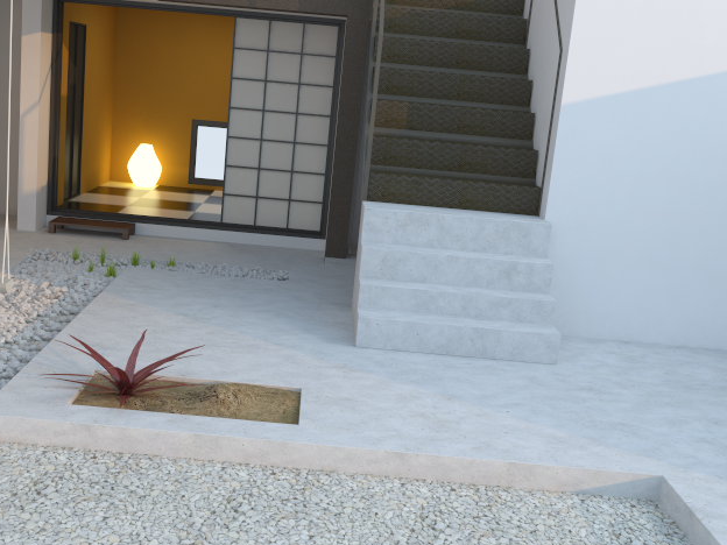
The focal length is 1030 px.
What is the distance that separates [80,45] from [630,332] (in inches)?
246

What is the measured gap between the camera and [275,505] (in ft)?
12.7

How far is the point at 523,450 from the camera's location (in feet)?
14.7

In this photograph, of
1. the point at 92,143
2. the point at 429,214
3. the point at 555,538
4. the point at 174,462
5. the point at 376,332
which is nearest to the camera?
the point at 555,538

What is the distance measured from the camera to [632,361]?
6.22 meters

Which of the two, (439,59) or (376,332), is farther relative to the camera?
(439,59)

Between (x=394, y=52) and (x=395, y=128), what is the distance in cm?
71

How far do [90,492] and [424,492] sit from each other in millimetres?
1333

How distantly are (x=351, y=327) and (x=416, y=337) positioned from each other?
0.58 m

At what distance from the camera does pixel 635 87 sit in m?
6.43

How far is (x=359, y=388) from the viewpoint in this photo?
5.11 meters

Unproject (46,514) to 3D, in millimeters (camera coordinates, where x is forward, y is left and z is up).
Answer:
(3590, 1135, -865)

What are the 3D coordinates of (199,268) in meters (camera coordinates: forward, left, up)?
(8.08, 1.30, 0.03)

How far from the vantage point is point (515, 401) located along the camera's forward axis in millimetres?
5171

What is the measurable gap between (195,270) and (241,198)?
5.35ft

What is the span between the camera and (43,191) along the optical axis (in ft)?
29.8

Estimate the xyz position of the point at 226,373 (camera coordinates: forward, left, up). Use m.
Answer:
(5.13, 0.69, -0.51)

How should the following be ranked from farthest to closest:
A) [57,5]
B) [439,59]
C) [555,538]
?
[57,5], [439,59], [555,538]

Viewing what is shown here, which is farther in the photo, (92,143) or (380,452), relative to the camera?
(92,143)

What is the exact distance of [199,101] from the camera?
11.9 m

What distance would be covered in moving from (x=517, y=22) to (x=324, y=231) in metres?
2.65

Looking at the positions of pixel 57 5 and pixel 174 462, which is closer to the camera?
pixel 174 462

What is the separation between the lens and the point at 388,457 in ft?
14.1
